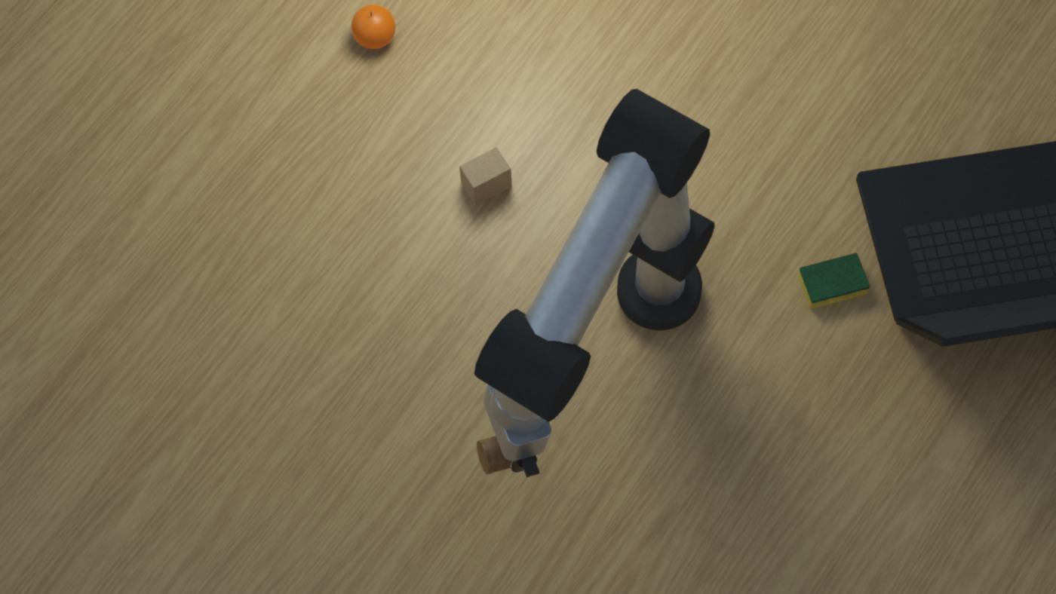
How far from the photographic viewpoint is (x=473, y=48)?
275.9 centimetres

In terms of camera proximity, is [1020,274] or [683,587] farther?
[1020,274]

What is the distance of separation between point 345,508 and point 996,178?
103.6 centimetres

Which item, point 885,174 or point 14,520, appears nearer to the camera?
point 14,520

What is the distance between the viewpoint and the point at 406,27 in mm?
2776

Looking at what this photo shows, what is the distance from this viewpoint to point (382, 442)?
2.501 metres

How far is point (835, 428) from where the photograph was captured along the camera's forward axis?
249.7 centimetres

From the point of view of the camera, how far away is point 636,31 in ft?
9.075

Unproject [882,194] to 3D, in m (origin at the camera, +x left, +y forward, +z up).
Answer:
(-0.505, 2.630, 0.146)

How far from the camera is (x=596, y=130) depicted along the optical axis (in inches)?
106.17

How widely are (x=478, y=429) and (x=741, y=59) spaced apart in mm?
698

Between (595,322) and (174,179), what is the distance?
0.650 meters

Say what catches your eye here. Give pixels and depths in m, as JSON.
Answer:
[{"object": "box", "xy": [486, 176], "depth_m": 2.607}, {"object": "laptop", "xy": [967, 243], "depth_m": 2.595}]

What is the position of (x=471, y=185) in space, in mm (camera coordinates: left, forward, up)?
(79, 2602, 158)

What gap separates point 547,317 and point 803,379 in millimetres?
615

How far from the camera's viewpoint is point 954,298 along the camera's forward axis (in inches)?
100.83

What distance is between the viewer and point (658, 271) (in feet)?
8.019

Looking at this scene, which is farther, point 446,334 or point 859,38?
point 859,38
